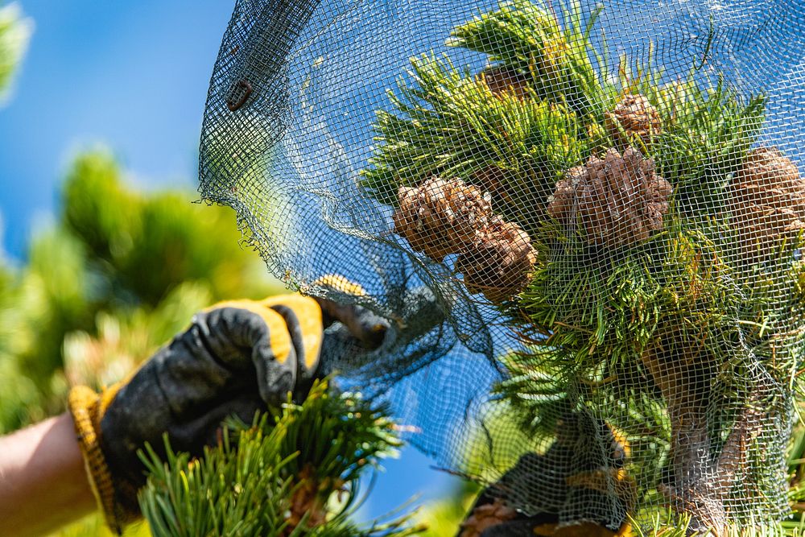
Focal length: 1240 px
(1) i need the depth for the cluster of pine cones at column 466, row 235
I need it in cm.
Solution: Roughly 65.6cm
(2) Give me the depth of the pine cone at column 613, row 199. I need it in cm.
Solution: Roughly 63.5cm
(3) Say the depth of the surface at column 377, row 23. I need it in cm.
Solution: Roughly 67.9cm
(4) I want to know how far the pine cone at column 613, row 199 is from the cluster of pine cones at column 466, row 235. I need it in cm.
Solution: Roughly 7.9cm
